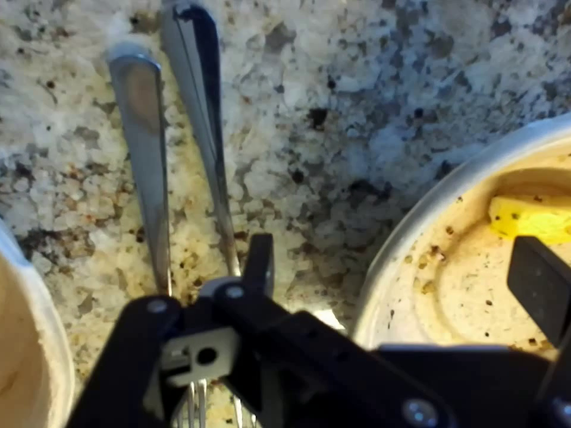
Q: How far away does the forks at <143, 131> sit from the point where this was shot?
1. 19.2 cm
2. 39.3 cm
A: 1
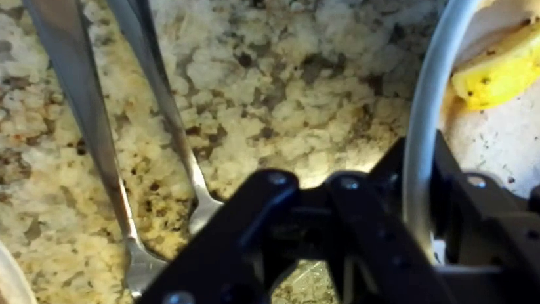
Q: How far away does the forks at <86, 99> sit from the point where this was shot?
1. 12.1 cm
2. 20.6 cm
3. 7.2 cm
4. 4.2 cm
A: 2
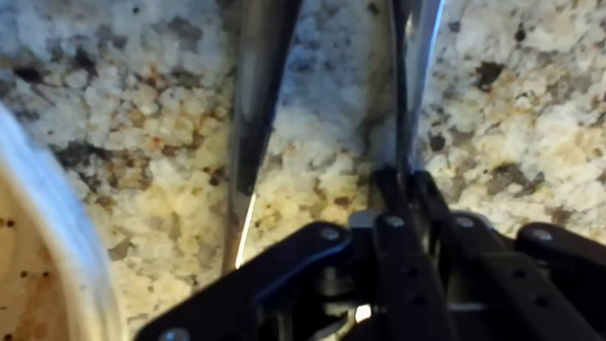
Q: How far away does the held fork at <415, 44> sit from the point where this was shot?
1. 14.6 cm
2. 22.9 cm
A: 1
